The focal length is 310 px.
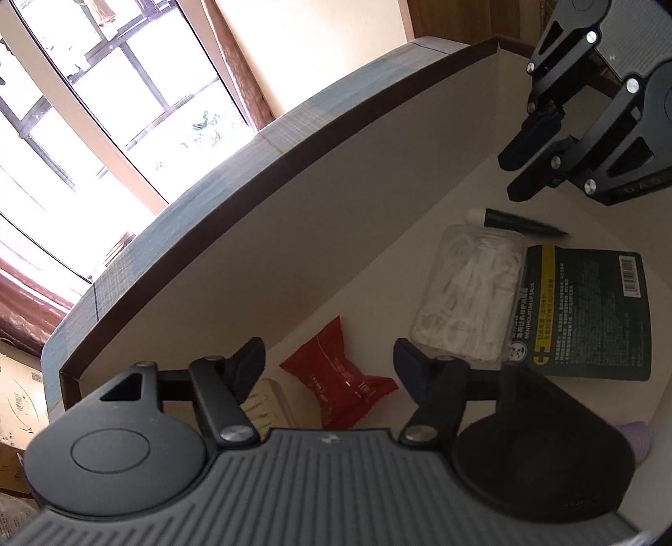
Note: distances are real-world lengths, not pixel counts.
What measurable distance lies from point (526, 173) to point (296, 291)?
155mm

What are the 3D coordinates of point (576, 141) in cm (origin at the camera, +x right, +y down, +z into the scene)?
(11.8, -6.1, 10.6)

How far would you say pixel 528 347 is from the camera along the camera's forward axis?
149mm

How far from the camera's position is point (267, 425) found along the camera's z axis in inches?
5.71

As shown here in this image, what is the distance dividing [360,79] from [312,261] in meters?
0.32

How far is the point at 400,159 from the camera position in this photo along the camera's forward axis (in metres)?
0.17

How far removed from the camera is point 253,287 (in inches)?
6.37

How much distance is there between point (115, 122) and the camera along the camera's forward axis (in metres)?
2.01

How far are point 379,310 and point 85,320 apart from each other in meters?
0.35

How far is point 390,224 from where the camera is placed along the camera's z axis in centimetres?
20.7

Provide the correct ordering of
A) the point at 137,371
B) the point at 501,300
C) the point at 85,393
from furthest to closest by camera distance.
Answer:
the point at 501,300, the point at 85,393, the point at 137,371

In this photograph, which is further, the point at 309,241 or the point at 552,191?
the point at 552,191

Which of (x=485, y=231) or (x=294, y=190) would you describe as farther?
(x=485, y=231)

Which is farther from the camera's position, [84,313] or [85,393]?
[84,313]

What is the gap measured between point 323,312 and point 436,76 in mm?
168

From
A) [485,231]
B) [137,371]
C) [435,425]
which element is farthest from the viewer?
[485,231]

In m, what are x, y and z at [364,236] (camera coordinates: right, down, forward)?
(0.022, -0.020, 0.197)

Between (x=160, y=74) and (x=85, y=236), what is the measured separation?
1.62 metres

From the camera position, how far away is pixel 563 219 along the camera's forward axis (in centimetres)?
19.3

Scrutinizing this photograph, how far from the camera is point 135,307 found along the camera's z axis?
4.82 inches

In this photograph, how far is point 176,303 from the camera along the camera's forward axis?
0.440 ft

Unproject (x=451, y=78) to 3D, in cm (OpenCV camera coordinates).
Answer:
(7.3, -11.3, 15.2)

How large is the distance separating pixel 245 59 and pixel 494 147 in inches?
42.04
